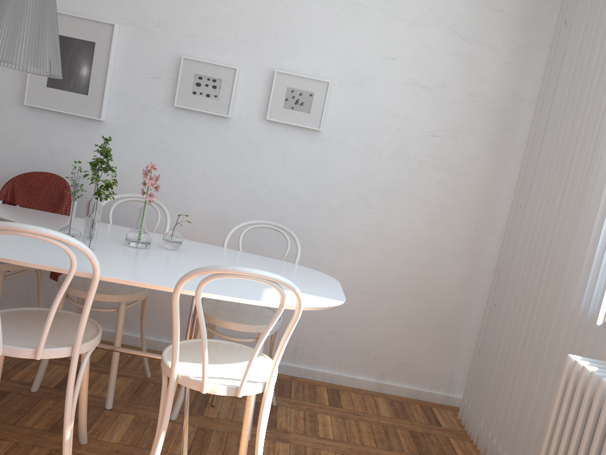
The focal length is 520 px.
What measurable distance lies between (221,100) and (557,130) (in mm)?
1723

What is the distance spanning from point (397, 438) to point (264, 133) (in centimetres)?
177

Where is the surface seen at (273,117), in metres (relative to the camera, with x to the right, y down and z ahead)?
(-0.17, -0.66, 2.91)

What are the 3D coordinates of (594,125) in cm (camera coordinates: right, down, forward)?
(121, -46, 217)

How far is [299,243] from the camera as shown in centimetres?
261

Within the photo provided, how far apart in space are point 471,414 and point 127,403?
178cm

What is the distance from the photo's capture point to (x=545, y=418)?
83.3 inches

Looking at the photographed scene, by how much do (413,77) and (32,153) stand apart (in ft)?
7.17

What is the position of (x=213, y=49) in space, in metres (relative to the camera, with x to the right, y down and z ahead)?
(-0.49, -1.03, 2.90)

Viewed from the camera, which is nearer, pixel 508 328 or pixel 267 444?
pixel 267 444

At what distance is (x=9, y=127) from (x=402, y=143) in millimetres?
2208

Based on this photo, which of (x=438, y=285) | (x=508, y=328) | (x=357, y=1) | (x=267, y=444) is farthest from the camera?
(x=438, y=285)

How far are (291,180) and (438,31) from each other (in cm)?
115

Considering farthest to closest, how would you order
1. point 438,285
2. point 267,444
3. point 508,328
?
1. point 438,285
2. point 508,328
3. point 267,444

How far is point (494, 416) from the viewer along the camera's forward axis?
2584 mm

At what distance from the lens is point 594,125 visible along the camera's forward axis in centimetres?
217

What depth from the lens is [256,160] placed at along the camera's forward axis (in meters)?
2.98

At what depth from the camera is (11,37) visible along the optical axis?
1.82 m

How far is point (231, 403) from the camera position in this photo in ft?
8.64

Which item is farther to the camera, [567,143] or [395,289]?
[395,289]

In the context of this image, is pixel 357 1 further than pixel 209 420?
Yes

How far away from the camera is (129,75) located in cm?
291

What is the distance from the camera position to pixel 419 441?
2643 millimetres
